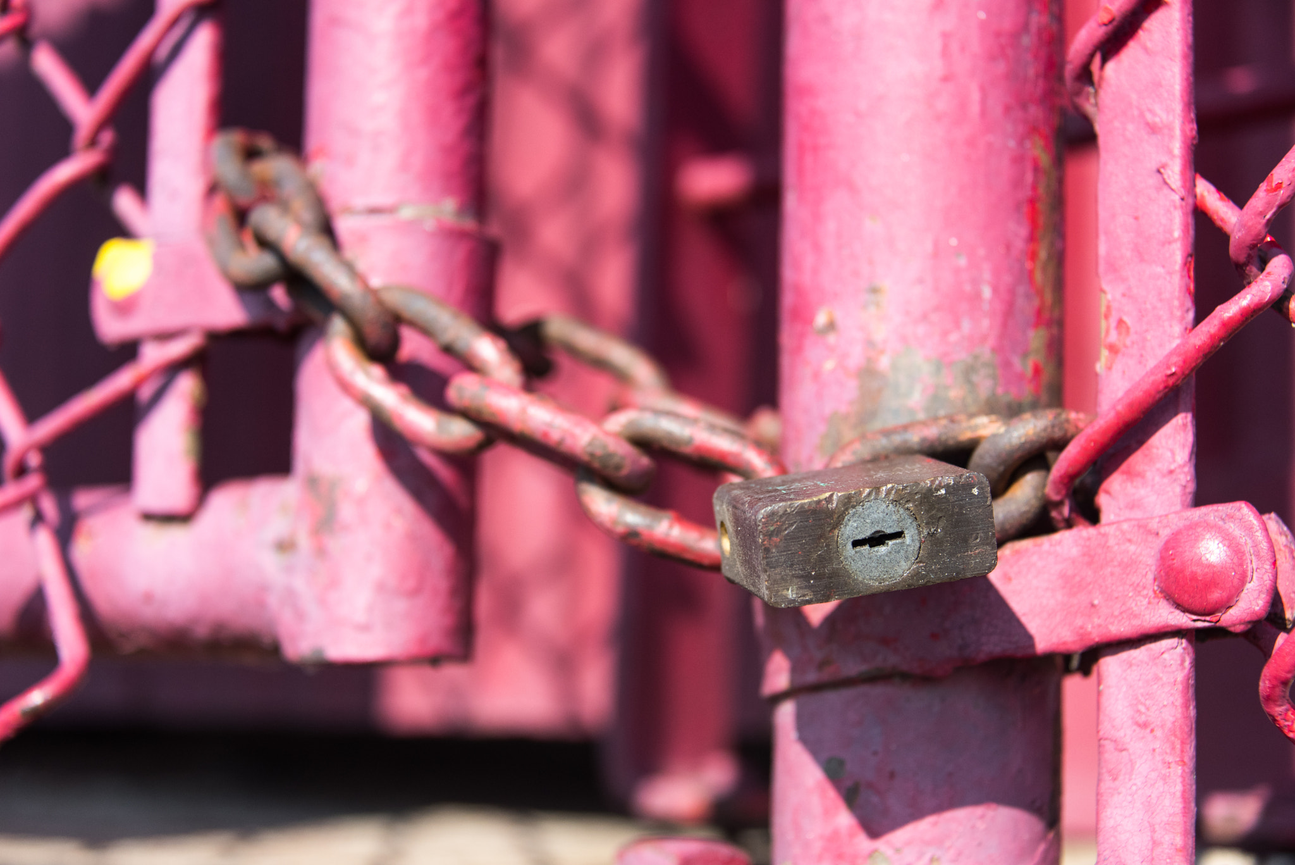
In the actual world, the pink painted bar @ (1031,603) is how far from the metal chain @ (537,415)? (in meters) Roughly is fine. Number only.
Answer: 0.12
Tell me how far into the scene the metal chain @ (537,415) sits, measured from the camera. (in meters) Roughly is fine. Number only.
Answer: 0.32
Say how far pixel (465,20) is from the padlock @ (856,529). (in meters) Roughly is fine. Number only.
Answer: 0.20
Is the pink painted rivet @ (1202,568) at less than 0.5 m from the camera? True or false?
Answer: True.
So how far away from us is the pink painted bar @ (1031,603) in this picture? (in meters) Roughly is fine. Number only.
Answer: 0.30
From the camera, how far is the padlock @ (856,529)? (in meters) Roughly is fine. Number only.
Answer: 0.28
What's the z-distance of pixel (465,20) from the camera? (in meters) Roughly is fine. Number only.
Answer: 0.40
